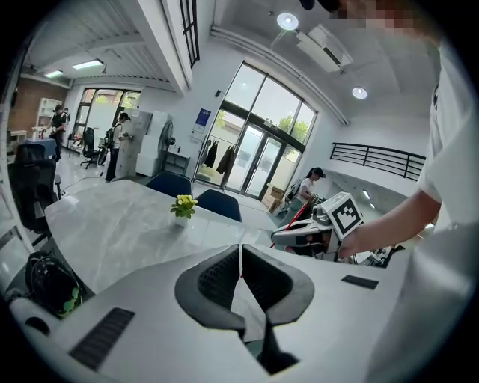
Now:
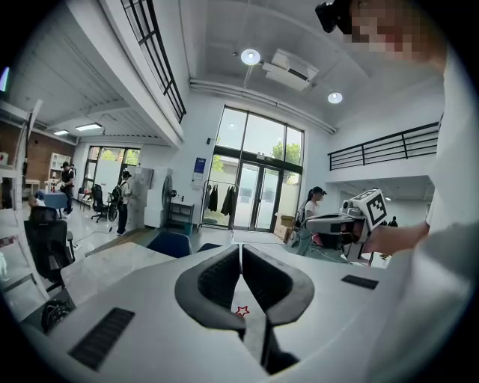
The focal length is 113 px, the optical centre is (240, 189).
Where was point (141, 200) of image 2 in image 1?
[135, 145]
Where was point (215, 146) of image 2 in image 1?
[224, 101]
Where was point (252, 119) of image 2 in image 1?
[269, 83]
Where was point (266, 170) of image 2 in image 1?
[269, 139]
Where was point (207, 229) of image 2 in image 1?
[199, 184]
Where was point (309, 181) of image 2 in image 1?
[308, 162]
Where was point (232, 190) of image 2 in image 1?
[232, 150]
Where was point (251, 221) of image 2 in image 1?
[243, 185]
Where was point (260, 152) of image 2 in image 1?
[269, 119]
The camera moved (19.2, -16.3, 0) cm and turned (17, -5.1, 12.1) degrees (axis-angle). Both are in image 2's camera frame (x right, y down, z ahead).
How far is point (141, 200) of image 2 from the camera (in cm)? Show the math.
Match in image 1: (135, 145)
Lens distortion: too large to triangulate
Estimated depth ~ 284.7 cm
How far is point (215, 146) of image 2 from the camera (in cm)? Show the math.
Match in image 1: (224, 101)
Lens distortion: too large to triangulate
Estimated depth ~ 412.7 cm
